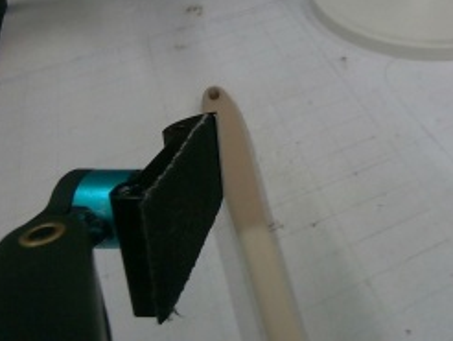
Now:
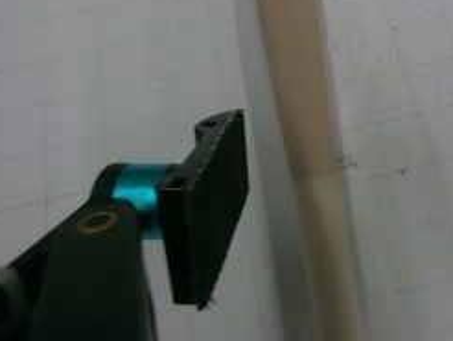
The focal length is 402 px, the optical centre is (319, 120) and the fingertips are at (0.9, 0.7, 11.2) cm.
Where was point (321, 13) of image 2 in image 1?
[249, 141]
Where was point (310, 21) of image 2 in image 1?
[241, 144]
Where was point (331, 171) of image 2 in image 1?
[262, 227]
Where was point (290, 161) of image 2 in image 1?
[236, 229]
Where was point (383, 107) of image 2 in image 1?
[296, 188]
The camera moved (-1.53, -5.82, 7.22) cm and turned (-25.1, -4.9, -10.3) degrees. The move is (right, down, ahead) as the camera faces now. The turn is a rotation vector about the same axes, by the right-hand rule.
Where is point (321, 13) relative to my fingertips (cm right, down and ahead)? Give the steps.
In image 1: (249, 141)
Lens distortion: small
Corrected for the turn = (249, 141) rotated by (25.1, 4.9, 10.3) degrees = (294, -53)
Disparity in y = -53 - 13 = -66 px
Pixels from centre = -53 - 120 = -173 px
Depth = (focal length * move down - pixels from centre * move ahead) / disparity = (402 * (-5.82) - (-173) * 7.22) / (-66) = (-2339.64 - (-1249.06)) / (-66) = -1090.58 / (-66) = 16.5 cm
Right of the camera = (x - centre x) * depth / focal length = (321 - 319) * 16.5 / 402 = 0.1 cm
Down from the camera = (y - centre y) * depth / focal length = (13 - 120) * 16.5 / 402 = -4.4 cm
Offset = (right, down, depth) - fingertips = (0.1, -4.4, 16.5) - (0.9, 0.7, 11.2) = (-0.8, -5.1, 5.3) cm
Between the fingers? no
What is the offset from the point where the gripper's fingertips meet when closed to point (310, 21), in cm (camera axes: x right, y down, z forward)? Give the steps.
In image 1: (241, 144)
Lens distortion: small
Corrected for the turn = (241, 144) rotated by (25.1, 4.9, 10.3) degrees = (285, -51)
Disparity in y = -51 - 21 = -72 px
Pixels from centre = -51 - 120 = -171 px
Depth = (focal length * move down - pixels from centre * move ahead) / disparity = (402 * (-5.82) - (-171) * 7.22) / (-72) = (-2339.64 - (-1234.62)) / (-72) = -1105.02 / (-72) = 15.3 cm
Right of the camera = (x - centre x) * depth / focal length = (310 - 319) * 15.3 / 402 = -0.3 cm
Down from the camera = (y - centre y) * depth / focal length = (21 - 120) * 15.3 / 402 = -3.8 cm
Offset = (right, down, depth) - fingertips = (-0.3, -3.8, 15.3) - (0.9, 0.7, 11.2) = (-1.2, -4.5, 4.1) cm
Between the fingers? no
